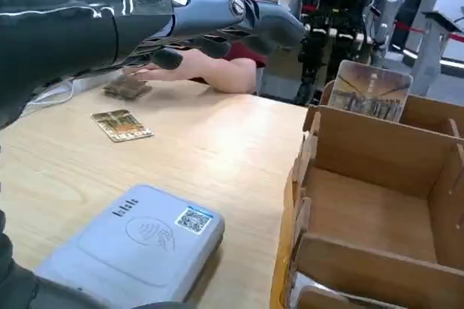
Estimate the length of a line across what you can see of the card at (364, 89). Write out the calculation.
Real span ~ 5.2 cm
Edges: (335, 82), (405, 99)
Apparent span = sqrt((405 - 335)**2 + (99 - 82)**2) = 72 px
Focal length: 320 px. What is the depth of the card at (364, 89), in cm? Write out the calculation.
Distance from the camera = focal length * real span / apparent span = 320 * 5.2 / 72 = 23.1 cm
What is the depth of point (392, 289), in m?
0.166
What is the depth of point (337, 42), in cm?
192.2
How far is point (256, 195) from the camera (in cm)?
32.7
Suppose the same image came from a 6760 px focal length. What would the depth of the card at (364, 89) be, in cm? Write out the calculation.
Distance from the camera = focal length * real span / apparent span = 6760 * 5.2 / 72 = 488.2 cm
